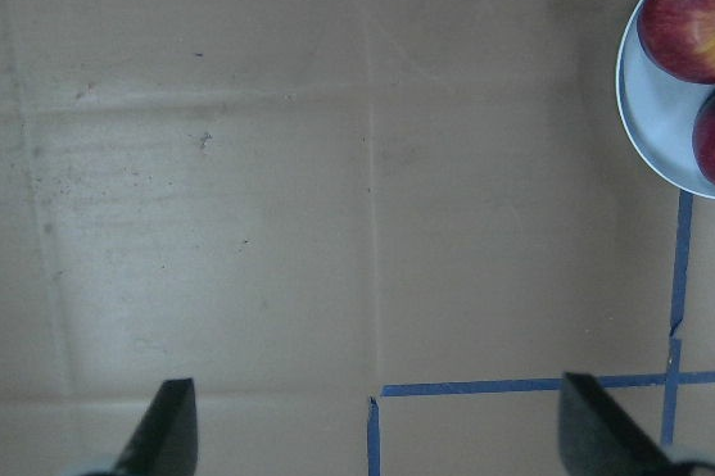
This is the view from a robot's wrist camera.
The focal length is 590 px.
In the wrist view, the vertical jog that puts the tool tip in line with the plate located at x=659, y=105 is 0.083 m up.
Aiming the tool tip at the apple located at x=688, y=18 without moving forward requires 0.197 m to the right and 0.133 m up.
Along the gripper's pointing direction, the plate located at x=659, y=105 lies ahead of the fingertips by 0.266 m.
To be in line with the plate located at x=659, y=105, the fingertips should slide 0.219 m to the right.
